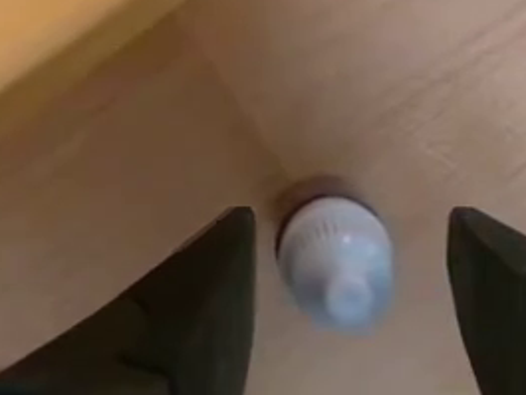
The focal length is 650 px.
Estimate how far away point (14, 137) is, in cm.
12.6
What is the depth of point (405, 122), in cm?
12.7
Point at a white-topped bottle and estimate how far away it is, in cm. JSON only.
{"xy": [334, 251], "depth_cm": 11.2}
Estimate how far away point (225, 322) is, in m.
0.08
